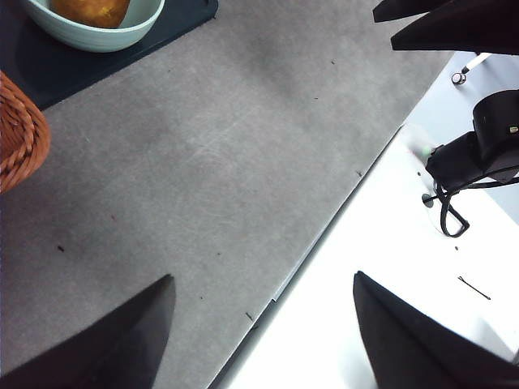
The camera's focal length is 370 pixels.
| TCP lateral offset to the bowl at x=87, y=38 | Left by 5.5 in |
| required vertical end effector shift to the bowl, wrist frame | Up by 3.3 in |
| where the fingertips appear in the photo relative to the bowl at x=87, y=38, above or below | Below |
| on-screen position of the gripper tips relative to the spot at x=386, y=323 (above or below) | Above |
